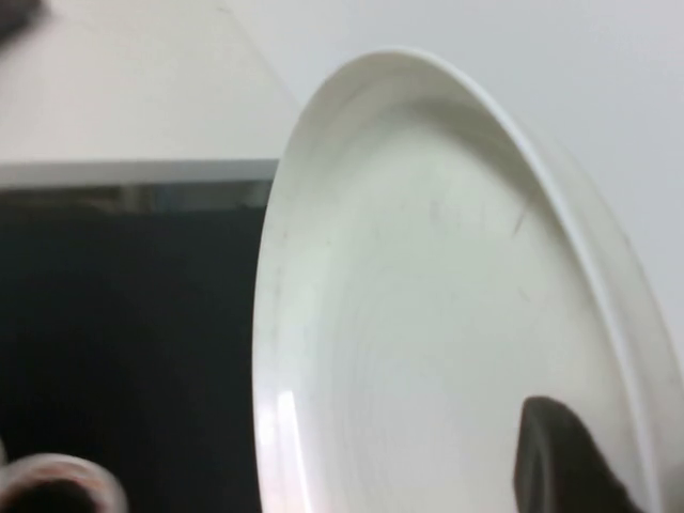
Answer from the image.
Between pixel <251, 197> and pixel <68, 461>, the one that lies farther from the camera is pixel <251, 197>.
Between pixel <572, 448> and pixel <198, 484>, the one that lies farther from the camera is pixel <198, 484>.
Between pixel <89, 447> and pixel <191, 186>, the one that lies farther from the camera is pixel <191, 186>.
Relative to the camera, pixel <28, 487> sits at a depth of 45.3 cm.
The direct distance between pixel <28, 487> and pixel <191, 186> works out to 38.7 cm.
Going straight from pixel <572, 448> to pixel <198, 484> covers 44.8 cm.
The direct distance between pixel <89, 447> and pixel <68, 461> works out to 2.4 cm.
